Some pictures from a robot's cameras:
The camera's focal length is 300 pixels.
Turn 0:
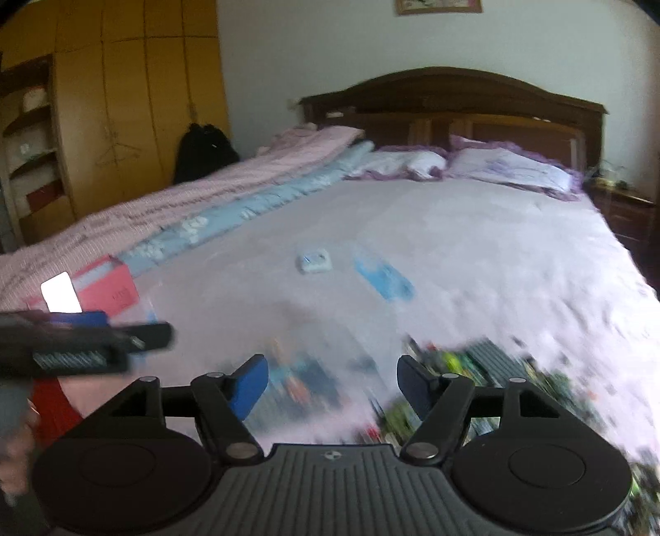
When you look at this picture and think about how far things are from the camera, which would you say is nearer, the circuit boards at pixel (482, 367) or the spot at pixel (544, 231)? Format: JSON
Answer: {"result": "circuit boards at pixel (482, 367)"}
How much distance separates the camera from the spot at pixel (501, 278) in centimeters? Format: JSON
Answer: {"result_cm": 54.9}
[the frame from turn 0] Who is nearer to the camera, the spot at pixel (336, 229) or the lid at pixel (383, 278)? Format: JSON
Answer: {"result": "lid at pixel (383, 278)"}
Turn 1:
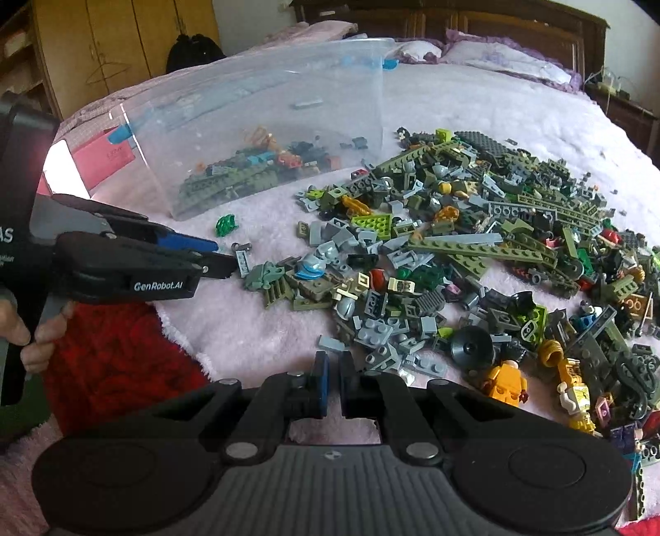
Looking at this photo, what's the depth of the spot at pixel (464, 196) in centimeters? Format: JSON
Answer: {"result_cm": 24.5}
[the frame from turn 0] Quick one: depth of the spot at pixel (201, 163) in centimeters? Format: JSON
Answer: {"result_cm": 228.2}
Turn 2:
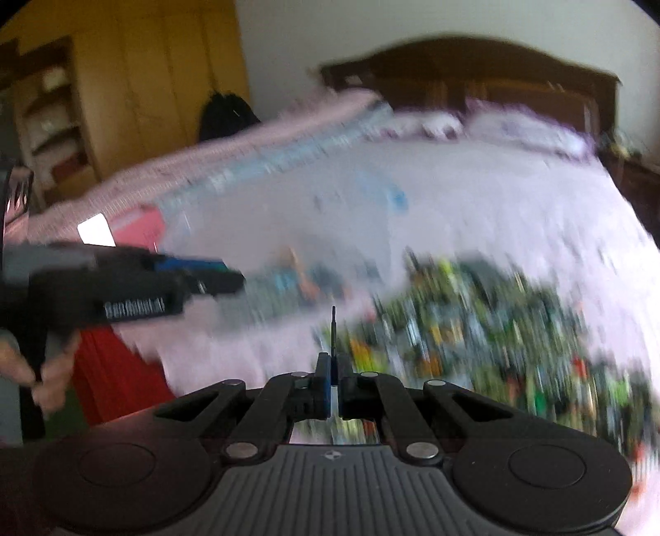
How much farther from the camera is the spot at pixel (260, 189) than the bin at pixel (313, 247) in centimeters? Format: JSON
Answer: {"result_cm": 41.7}
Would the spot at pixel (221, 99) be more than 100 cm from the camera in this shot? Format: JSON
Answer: {"result": true}
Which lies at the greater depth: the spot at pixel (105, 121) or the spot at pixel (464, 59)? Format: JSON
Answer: {"result": "spot at pixel (105, 121)"}
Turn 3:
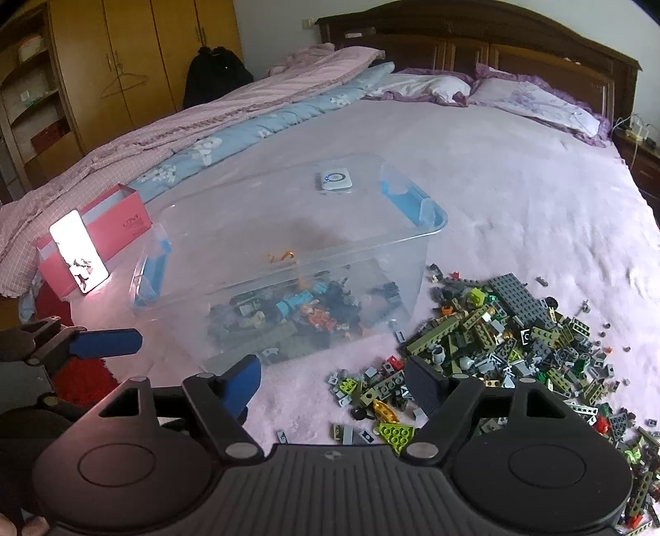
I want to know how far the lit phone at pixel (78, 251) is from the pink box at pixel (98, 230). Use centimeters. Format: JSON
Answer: {"result_cm": 6.5}
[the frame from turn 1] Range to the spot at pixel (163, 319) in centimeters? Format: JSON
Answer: {"result_cm": 19.2}
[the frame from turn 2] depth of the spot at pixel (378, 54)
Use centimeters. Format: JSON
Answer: {"result_cm": 165.3}
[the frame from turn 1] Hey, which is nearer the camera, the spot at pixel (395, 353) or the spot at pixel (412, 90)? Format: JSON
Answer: {"result": "spot at pixel (395, 353)"}
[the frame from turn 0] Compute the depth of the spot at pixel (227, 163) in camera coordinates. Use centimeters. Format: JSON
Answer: {"result_cm": 248.1}
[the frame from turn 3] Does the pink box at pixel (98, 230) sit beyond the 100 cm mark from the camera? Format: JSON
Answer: {"result": false}
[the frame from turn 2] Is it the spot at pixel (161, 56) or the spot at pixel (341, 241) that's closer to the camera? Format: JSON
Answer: {"result": "spot at pixel (341, 241)"}
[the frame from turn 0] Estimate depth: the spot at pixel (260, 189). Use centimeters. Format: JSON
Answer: {"result_cm": 117.7}
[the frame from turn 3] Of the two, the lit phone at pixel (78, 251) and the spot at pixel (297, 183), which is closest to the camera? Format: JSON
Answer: {"result": "spot at pixel (297, 183)"}
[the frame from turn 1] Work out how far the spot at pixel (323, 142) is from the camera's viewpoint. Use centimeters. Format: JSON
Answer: {"result_cm": 29.1}
